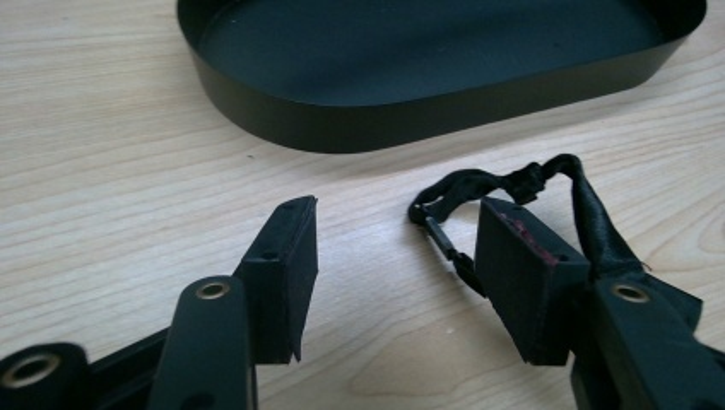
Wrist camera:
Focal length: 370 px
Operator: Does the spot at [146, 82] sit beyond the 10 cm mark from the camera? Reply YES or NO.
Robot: YES.
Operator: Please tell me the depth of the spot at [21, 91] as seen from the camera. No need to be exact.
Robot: About 18 cm.
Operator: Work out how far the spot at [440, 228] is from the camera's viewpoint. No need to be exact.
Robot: About 15 cm.
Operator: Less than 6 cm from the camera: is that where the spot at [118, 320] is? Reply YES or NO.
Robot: NO.
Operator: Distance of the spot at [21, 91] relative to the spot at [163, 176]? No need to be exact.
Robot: About 9 cm.
